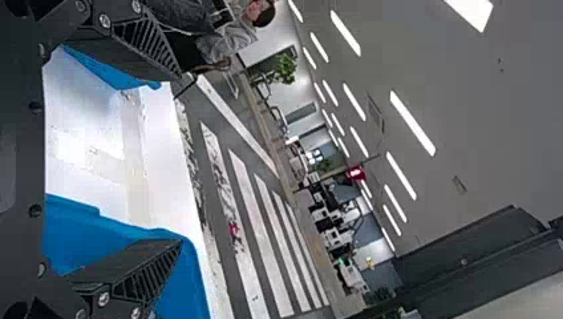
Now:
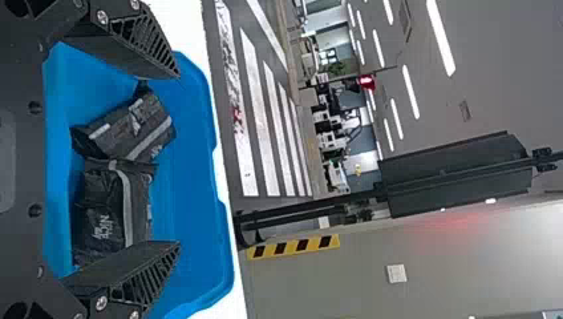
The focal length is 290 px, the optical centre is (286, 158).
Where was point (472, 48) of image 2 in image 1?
[443, 129]
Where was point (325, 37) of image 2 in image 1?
[308, 140]
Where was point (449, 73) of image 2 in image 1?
[431, 153]
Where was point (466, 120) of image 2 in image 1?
[463, 193]
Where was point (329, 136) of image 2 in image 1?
[333, 232]
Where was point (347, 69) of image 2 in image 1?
[334, 164]
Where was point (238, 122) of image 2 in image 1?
[237, 241]
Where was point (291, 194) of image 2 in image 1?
[306, 309]
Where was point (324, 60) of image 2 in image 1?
[311, 160]
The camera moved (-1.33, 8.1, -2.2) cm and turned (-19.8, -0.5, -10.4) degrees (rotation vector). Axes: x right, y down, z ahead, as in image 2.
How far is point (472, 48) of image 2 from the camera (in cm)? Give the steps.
Match in image 1: (443, 129)
Lens distortion: small
With the camera's turn undone = (443, 129) rotated by (19.8, 0.5, 10.4) degrees = (472, 53)
Parallax in y = 53 - 48 = 5 px, too small to triangulate
Depth by eye ≈ 342.0 cm
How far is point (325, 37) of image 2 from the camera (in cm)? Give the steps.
Match in image 1: (308, 140)
Lens distortion: small
With the camera's turn undone = (308, 140) rotated by (19.8, 0.5, 10.4) degrees = (325, 38)
Parallax in y = 38 - 37 = 1 px, too small to triangulate
Depth by eye ≈ 811.8 cm
